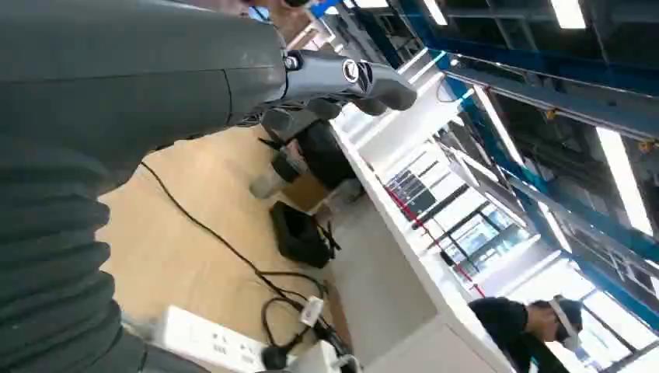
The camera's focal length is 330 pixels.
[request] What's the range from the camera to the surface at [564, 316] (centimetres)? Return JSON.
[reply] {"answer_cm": 148}
